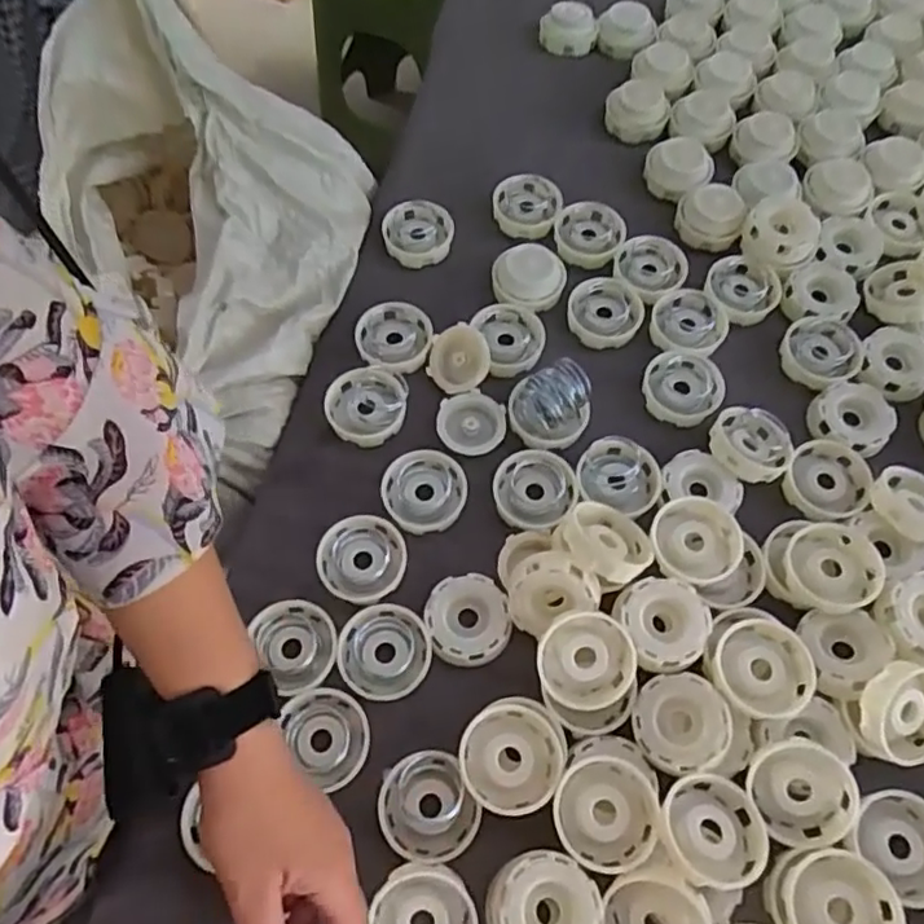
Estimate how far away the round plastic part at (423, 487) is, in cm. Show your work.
Edges: (380, 492), (467, 492)
True size: about 7.1 cm
Apparent size = 467 - 380 = 87 px
Focal length: about 730 px
Distance from the camera = focal length * true size / apparent size = 730 * 7.1 / 87 = 59.6 cm
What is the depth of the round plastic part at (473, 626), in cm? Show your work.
Edges: (467, 574), (467, 668)
True size: about 7.0 cm
Apparent size = 668 - 574 = 94 px
Distance from the camera = focal length * true size / apparent size = 730 * 7.0 / 94 = 54.4 cm
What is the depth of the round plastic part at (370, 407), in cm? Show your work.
Edges: (323, 406), (407, 406)
True size: about 7.2 cm
Apparent size = 407 - 323 = 84 px
Distance from the camera = focal length * true size / apparent size = 730 * 7.2 / 84 = 62.6 cm
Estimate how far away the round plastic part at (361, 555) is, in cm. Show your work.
Edges: (315, 559), (407, 559)
True size: about 7.1 cm
Apparent size = 407 - 315 = 92 px
Distance from the camera = focal length * true size / apparent size = 730 * 7.1 / 92 = 56.3 cm
